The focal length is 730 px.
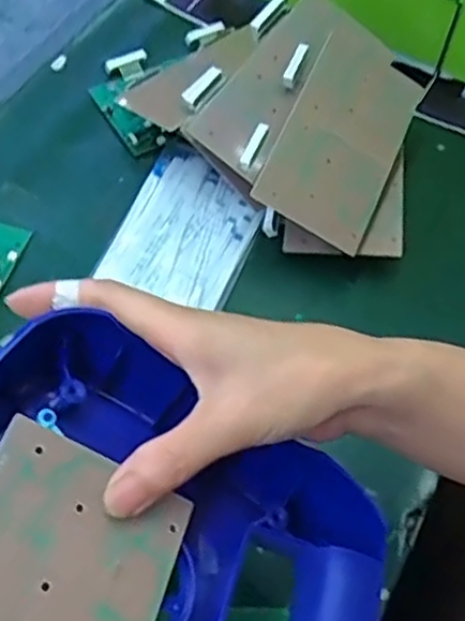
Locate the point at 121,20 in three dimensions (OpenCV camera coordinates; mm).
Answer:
(-97, -253, 638)

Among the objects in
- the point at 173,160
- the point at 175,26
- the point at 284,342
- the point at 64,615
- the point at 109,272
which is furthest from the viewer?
the point at 175,26

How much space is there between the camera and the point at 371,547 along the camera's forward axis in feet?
1.007

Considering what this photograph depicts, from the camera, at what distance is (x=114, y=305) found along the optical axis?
0.299 m

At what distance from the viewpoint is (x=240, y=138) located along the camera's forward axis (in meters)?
0.500

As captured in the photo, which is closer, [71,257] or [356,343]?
[356,343]

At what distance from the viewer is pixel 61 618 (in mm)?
253

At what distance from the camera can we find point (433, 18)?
606 mm

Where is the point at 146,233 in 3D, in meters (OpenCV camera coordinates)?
(-0.061, -0.055, 0.515)

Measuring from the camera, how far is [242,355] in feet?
0.919

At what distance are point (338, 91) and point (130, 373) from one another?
0.957 feet

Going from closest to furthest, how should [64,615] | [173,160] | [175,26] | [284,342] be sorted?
1. [64,615]
2. [284,342]
3. [173,160]
4. [175,26]

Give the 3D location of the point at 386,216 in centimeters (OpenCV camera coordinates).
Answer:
(10.6, -6.5, 50.6)

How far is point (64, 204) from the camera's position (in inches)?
20.97

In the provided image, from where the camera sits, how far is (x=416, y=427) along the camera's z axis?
30.1 centimetres

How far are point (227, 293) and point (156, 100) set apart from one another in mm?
152

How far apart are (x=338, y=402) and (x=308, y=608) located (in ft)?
0.275

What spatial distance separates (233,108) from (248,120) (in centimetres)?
1.5

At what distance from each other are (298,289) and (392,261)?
0.228 feet

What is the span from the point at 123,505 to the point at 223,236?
10.82 inches

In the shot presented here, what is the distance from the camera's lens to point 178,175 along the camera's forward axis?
0.547m

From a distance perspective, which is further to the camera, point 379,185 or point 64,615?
point 379,185
